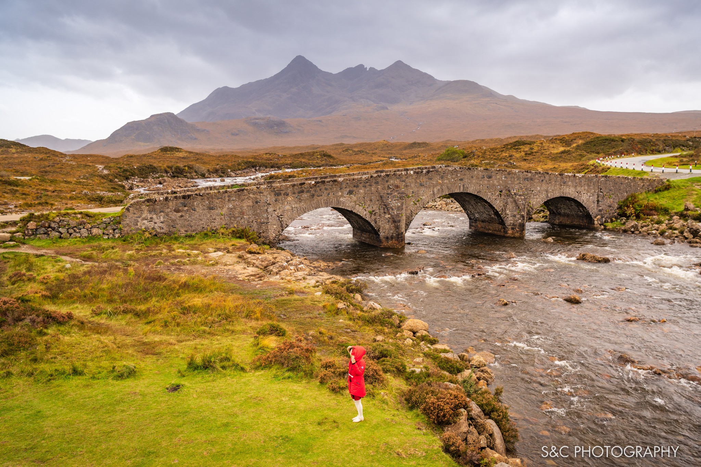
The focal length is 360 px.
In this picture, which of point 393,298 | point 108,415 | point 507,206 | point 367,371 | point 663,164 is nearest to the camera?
point 108,415

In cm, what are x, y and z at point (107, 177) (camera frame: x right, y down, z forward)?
(-3566, -823, 5262)

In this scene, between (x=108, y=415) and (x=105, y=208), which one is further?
(x=105, y=208)

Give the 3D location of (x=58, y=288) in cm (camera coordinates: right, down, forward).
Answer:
(-973, 184, 1194)

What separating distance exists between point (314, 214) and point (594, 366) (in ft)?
123

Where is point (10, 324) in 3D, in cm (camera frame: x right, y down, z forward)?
(-838, 225, 885)

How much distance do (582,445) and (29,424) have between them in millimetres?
11100

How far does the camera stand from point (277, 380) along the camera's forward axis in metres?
8.44

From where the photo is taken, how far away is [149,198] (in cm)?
2030

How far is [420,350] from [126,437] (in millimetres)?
7984

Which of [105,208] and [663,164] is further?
[663,164]

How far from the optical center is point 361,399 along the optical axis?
8008 millimetres

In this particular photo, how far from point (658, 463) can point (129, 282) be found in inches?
638

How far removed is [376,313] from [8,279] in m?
12.8

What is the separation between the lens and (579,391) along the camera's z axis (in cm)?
1017

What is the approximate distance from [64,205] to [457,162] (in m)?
63.5

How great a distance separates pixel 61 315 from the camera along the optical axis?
9.80m

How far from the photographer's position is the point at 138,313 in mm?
11281

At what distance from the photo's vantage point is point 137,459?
5.53m

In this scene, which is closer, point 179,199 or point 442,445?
point 442,445

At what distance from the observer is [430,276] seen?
20.3m

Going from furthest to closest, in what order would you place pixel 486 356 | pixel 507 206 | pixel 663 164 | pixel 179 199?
pixel 663 164, pixel 507 206, pixel 179 199, pixel 486 356

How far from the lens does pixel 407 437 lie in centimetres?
682
